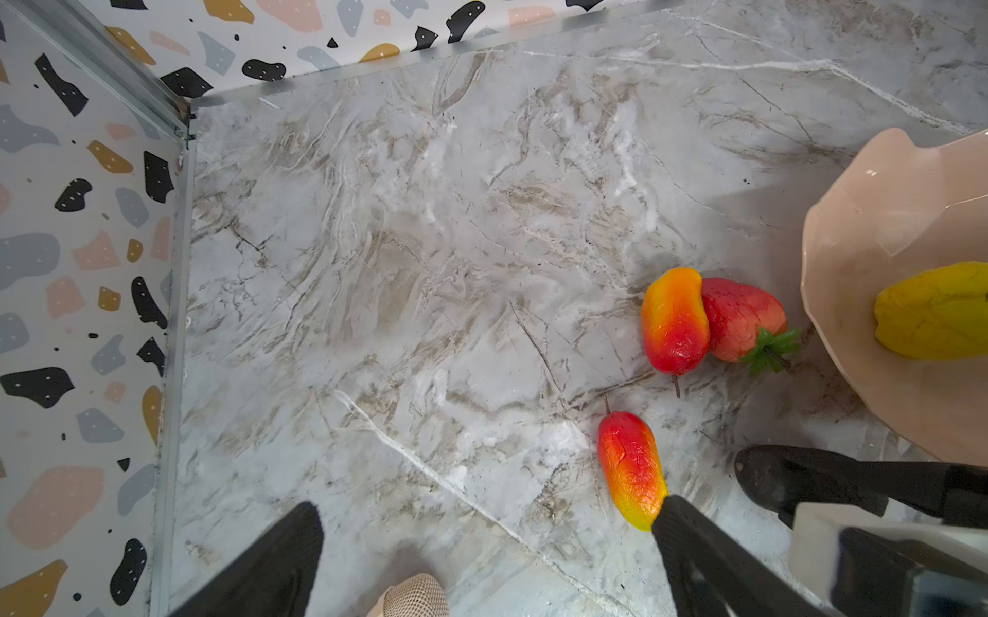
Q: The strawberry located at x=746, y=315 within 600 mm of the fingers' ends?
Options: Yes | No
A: Yes
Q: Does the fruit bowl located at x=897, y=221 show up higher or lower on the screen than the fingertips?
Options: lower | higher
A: higher
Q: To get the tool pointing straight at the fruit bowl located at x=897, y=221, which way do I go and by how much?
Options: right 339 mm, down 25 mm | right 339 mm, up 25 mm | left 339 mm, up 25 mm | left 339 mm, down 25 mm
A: right 339 mm, up 25 mm
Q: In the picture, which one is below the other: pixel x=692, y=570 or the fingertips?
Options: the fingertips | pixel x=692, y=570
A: pixel x=692, y=570
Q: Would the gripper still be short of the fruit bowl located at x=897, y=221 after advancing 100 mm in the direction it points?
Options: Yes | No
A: Yes
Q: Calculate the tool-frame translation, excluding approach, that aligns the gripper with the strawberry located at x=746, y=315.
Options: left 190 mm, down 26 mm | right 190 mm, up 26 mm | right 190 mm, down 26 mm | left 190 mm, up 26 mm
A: right 190 mm, down 26 mm
